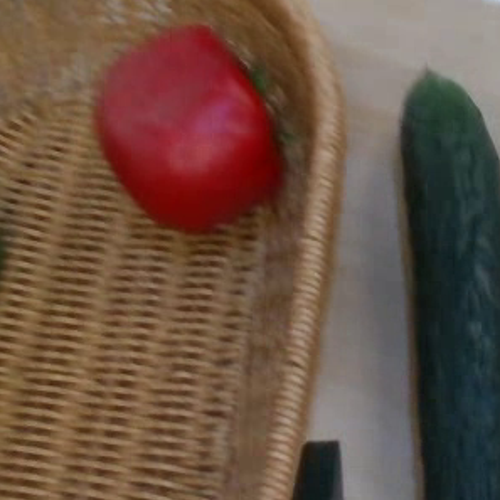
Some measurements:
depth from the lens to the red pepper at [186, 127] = 14.6 inches
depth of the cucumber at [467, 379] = 13.6 inches
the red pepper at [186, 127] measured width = 2.4 inches
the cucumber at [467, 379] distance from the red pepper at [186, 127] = 5.4 inches
